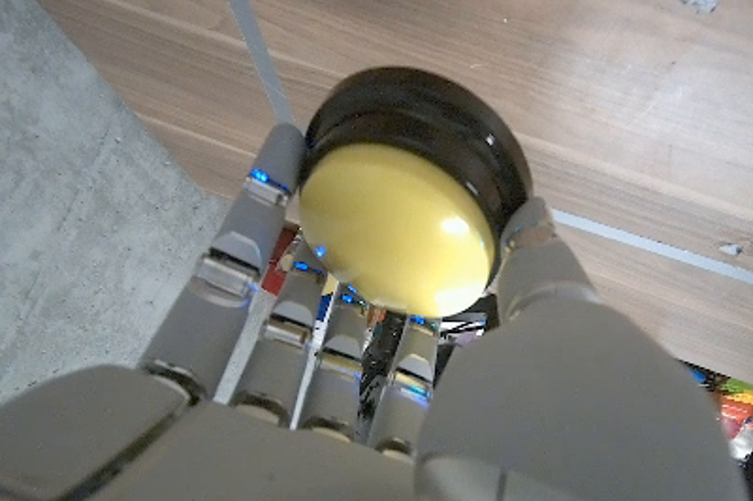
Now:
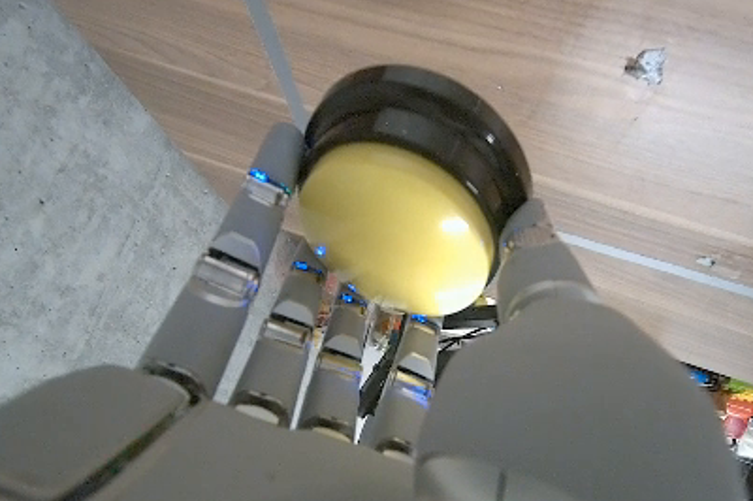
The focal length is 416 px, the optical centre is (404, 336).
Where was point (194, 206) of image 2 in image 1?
[153, 179]
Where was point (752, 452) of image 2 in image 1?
[742, 454]
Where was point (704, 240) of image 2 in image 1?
[734, 223]
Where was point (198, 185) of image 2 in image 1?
[157, 155]
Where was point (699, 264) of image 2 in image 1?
[722, 253]
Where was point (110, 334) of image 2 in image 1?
[49, 321]
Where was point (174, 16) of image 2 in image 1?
out of view
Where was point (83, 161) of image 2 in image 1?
[5, 114]
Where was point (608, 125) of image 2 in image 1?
[638, 72]
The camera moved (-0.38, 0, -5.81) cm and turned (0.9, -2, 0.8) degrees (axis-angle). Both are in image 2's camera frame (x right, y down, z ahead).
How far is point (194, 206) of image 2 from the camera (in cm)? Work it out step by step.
Same point in image 1: (153, 179)
Lens distortion: small, but non-square pixels can throw off triangulation
Depth ≈ 65.7 cm
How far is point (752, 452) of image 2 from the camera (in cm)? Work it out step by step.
Same point in image 1: (742, 454)
Lens distortion: small, but non-square pixels can throw off triangulation
Depth ≈ 109.0 cm
